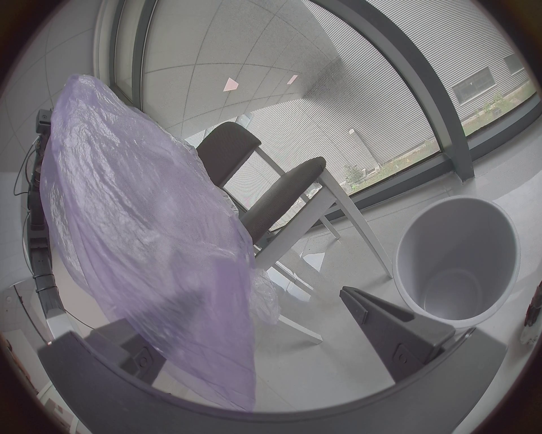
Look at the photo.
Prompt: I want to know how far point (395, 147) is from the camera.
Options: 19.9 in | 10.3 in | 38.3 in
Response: 19.9 in

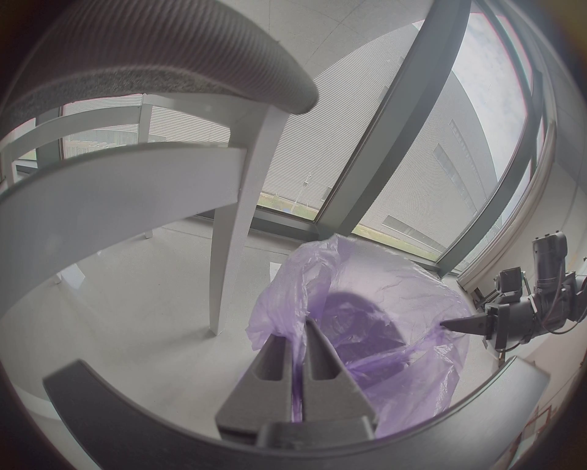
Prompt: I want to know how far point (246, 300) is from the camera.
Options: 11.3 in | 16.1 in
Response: 16.1 in

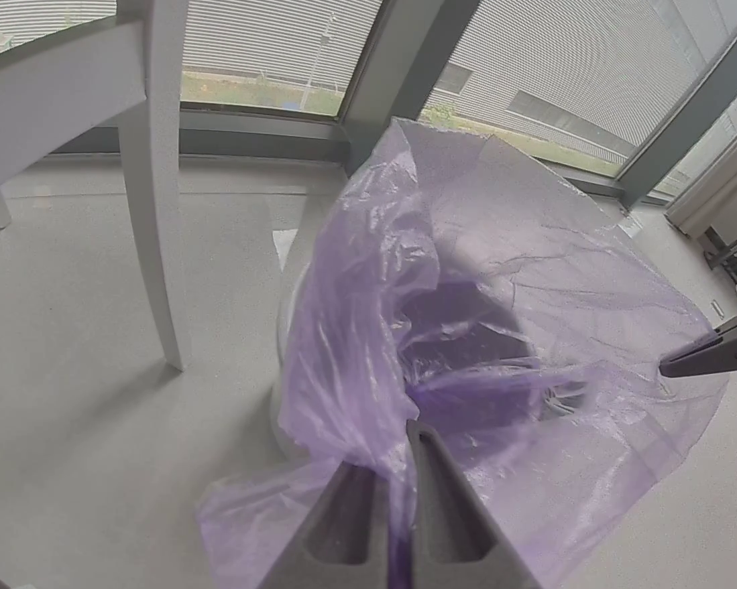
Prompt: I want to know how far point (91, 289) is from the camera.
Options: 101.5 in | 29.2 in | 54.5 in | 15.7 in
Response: 15.7 in

